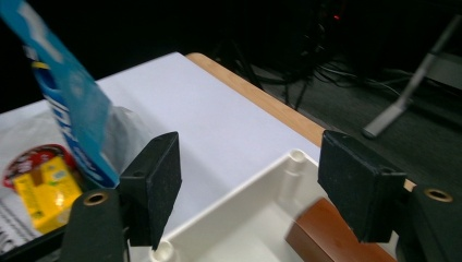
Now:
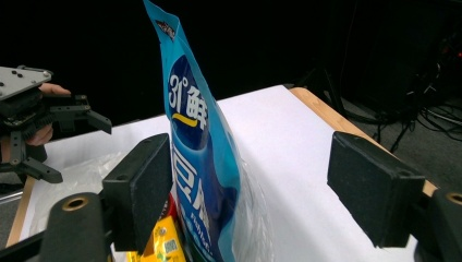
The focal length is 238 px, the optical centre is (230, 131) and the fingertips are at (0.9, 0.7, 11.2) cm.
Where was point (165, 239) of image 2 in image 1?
[53, 171]
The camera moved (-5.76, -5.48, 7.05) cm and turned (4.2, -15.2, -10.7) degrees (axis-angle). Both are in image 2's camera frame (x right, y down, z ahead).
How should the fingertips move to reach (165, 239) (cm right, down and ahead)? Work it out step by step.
Match in image 1: (53, 171)
Lens distortion: small
Without the rotation = (53, 171) rotated by (-4.2, 15.2, 10.7) degrees = (130, 158)
Parallax in y = 158 - 239 = -81 px
Pixels from centre = 158 - 131 = 27 px
Depth = (focal length * move down - pixels from centre * move ahead) / parallax = (238 * (-5.48) - 27 * 7.05) / (-81) = (-1304.24 - 190.35) / (-81) = -1494.59 / (-81) = 18.5 cm
Right of the camera ~ -5.1 cm
Down from the camera ~ 8.5 cm
Offset = (right, down, depth) - fingertips = (-5.1, 8.5, 18.5) - (0.9, 0.7, 11.2) = (-6.0, 7.8, 7.3) cm
Would closing now pinch that exact spot? no
